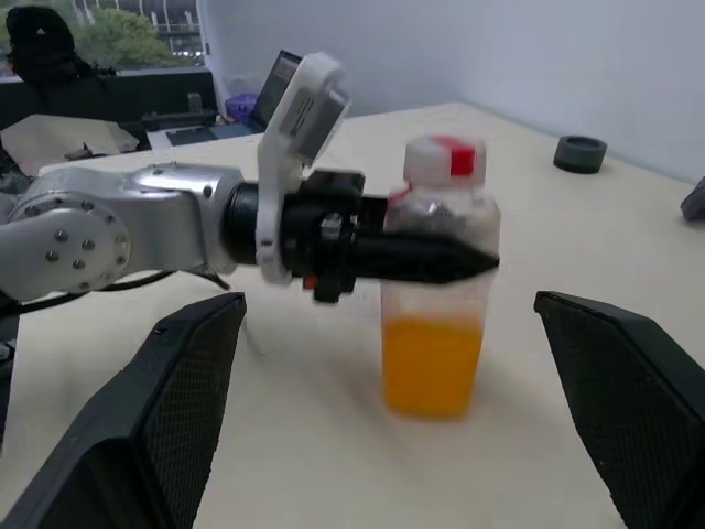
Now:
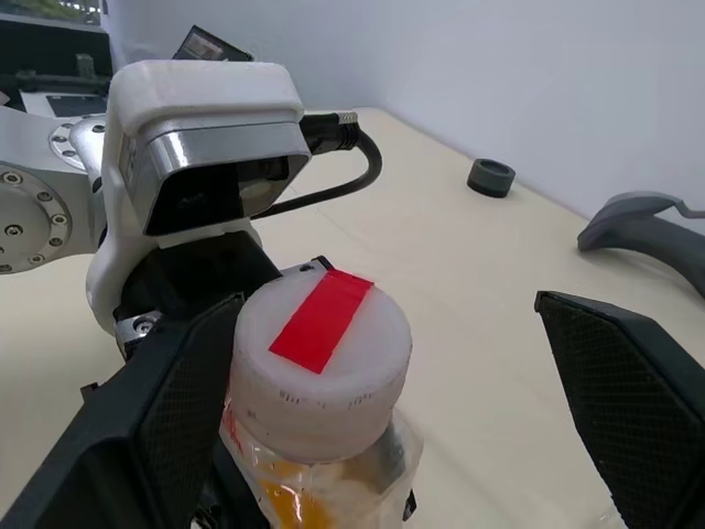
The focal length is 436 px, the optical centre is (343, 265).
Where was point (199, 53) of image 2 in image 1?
[287, 74]
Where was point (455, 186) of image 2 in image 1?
[541, 166]
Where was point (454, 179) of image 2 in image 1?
[540, 159]
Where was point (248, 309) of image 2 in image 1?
moved
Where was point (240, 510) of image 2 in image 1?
moved
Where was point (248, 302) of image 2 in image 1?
moved
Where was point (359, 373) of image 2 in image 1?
moved
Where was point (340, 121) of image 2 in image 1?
moved
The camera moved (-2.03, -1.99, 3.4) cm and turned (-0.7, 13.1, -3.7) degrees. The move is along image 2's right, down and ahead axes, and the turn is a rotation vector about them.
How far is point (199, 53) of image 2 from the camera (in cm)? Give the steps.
Match in image 1: (287, 74)
Lens distortion: small
Corrected for the turn = (287, 74) rotated by (0.7, -13.1, 3.7) degrees = (194, 50)
Disparity in x = 194 - 199 = -5 px, too small to triangulate
Depth: about 95.4 cm
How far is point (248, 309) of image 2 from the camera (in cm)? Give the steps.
Match in image 1: it moved, so can't triangulate
Depth: about 9.9 cm
